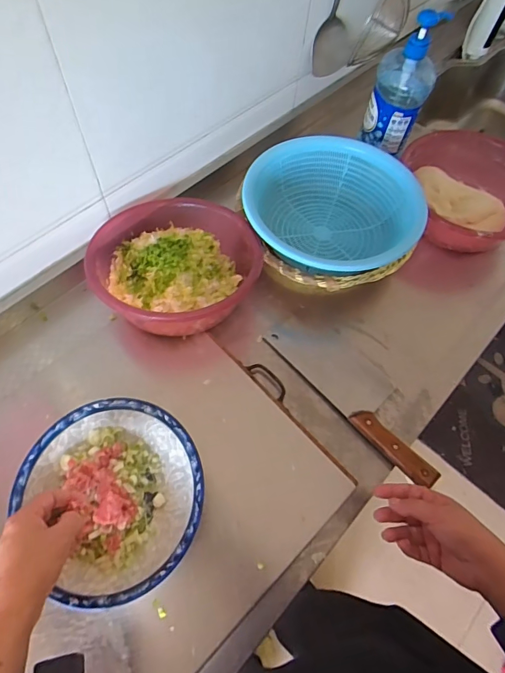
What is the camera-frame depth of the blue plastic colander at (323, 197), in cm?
71.3
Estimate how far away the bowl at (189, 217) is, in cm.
65.4
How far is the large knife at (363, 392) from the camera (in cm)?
59.9
